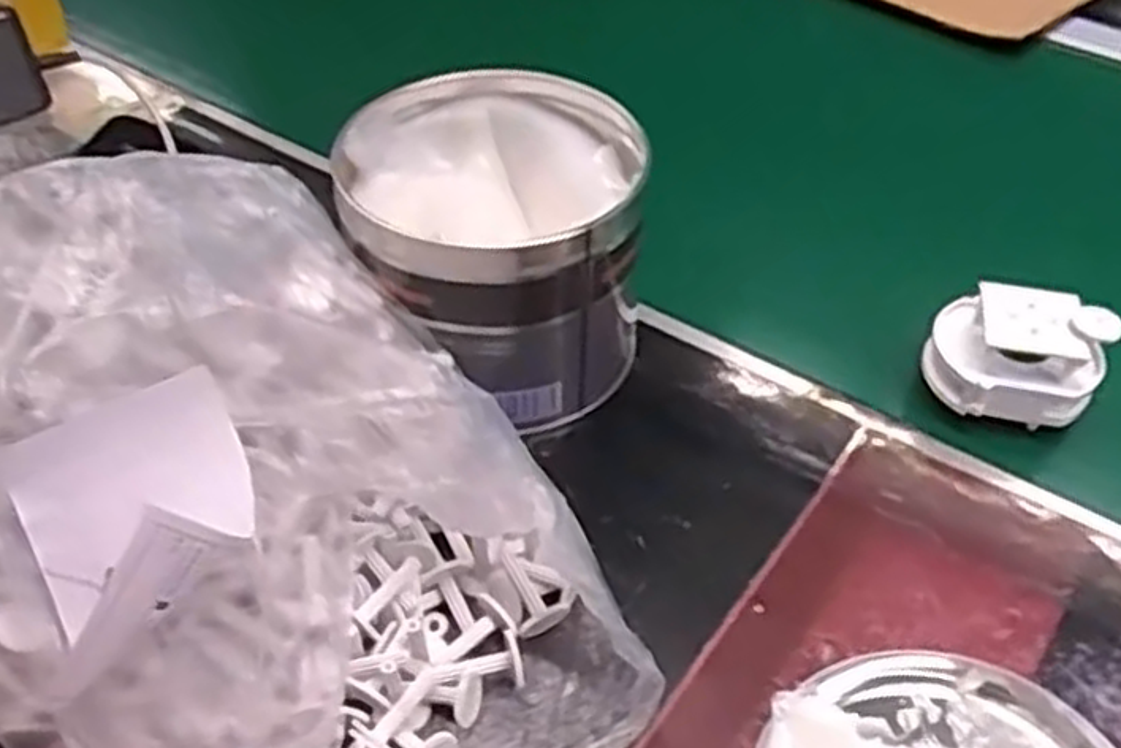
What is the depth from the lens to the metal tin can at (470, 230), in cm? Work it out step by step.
Edges: (520, 68), (522, 433)
True size across the view ≈ 16.1 cm
Apparent size = √((522 − 520)² + (433 − 68)²) = 365 px
Focal length ≈ 1060 px
Distance from the camera = focal length × true size / apparent size = 1060 × 16.1 / 365 = 46.8 cm
